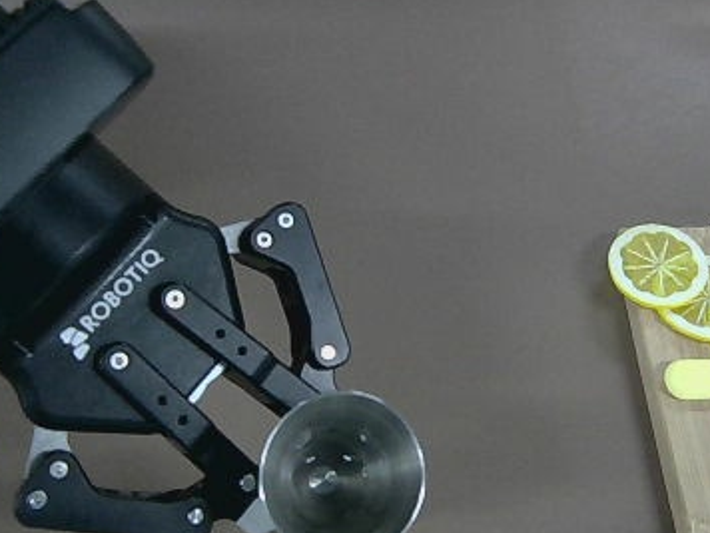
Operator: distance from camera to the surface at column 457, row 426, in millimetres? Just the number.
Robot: 501
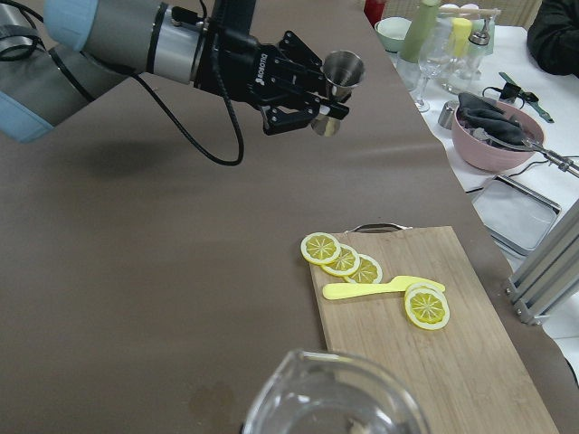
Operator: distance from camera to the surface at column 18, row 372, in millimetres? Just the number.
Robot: 473
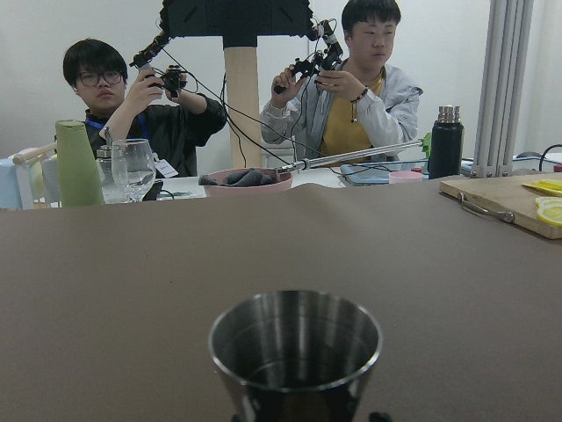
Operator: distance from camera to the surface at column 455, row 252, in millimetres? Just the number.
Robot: 447
